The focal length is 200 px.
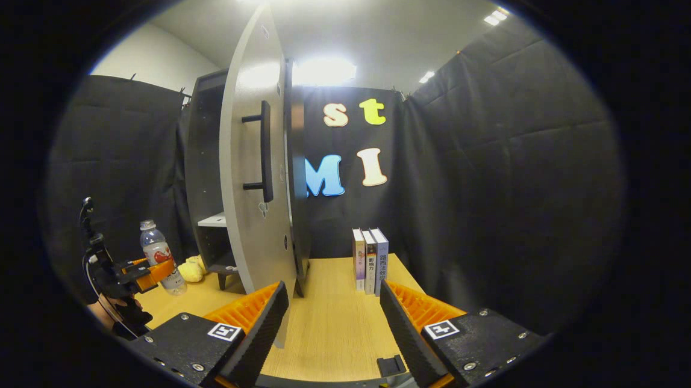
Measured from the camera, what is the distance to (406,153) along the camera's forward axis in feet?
3.73

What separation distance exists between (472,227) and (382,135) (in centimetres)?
84.4

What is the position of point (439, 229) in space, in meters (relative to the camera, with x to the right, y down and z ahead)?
(0.482, 0.202, 0.884)

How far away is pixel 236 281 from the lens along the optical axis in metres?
0.57

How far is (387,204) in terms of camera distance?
113.3 cm

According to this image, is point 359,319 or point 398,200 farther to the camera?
point 398,200

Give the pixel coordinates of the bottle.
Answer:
(158,259)

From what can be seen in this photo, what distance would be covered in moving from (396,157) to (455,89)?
0.62 metres

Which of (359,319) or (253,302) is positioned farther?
(359,319)

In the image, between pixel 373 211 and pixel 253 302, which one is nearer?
pixel 253 302

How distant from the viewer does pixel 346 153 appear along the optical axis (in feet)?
3.80

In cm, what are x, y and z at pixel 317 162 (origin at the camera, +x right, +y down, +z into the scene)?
(-16.4, -21.7, 112.8)

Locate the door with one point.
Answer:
[250, 175]

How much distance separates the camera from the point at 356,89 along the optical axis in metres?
1.24

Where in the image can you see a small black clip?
(391,366)

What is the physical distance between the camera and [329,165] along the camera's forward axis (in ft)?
3.73

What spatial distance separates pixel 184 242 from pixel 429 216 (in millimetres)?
1386

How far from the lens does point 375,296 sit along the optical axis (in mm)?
549

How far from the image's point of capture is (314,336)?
1.189 feet

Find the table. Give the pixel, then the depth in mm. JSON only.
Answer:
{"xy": [332, 337], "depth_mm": 362}

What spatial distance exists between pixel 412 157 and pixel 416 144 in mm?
103
